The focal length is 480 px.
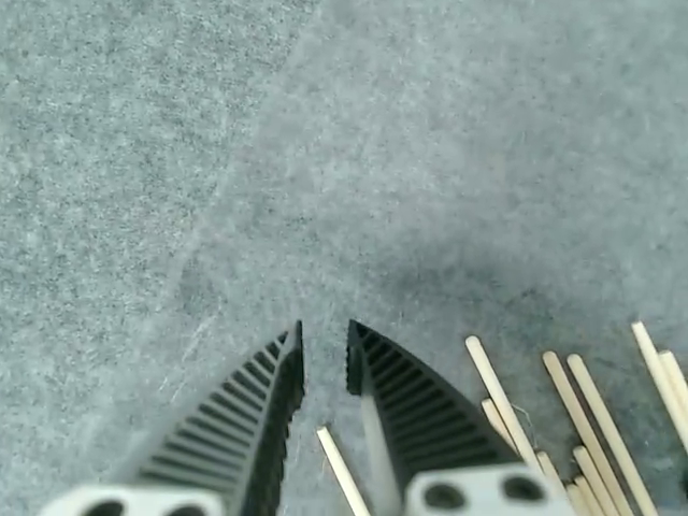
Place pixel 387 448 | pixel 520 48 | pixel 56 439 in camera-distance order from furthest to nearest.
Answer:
pixel 520 48
pixel 56 439
pixel 387 448

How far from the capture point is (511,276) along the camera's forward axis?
21.8cm

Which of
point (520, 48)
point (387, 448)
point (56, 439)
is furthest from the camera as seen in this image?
point (520, 48)

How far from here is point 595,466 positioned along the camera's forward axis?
210 mm

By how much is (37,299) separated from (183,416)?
0.499ft

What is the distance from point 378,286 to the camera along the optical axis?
0.215 metres

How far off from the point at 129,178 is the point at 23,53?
76 mm

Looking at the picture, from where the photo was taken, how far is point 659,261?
22.1 centimetres

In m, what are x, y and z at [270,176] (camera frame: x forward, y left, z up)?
(0.217, 0.032, 0.037)

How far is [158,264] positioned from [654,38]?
252mm

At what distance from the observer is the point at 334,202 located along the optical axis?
0.712ft

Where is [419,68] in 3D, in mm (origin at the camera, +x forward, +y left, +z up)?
(223, -35, 87)

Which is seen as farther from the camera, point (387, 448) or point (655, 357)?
point (655, 357)

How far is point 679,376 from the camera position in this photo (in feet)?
0.708

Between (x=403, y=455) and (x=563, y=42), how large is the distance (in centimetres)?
21.5

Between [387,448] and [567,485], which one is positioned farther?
[567,485]

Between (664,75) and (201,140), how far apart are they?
21.7 centimetres

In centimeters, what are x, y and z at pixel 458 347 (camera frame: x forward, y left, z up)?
(21.4, -5.1, -3.9)

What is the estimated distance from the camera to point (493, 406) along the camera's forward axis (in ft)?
0.691

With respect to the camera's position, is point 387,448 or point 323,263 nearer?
point 387,448

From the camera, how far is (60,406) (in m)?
0.206

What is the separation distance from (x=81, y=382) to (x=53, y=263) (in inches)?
2.05

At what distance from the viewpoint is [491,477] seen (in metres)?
0.079
